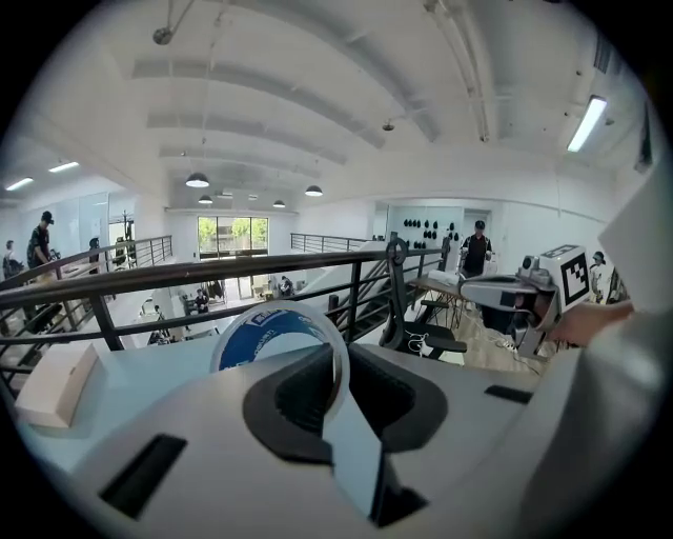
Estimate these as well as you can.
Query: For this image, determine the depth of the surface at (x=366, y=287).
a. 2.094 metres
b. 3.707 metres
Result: b
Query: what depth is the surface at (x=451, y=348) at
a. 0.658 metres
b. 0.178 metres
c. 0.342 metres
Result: a
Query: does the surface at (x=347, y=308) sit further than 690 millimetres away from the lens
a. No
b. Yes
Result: b
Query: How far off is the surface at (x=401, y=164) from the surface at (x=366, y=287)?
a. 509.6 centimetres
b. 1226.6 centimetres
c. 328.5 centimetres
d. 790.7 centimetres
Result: c
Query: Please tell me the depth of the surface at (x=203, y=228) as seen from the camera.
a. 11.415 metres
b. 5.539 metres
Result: b
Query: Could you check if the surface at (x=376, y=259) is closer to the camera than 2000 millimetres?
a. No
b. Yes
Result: b
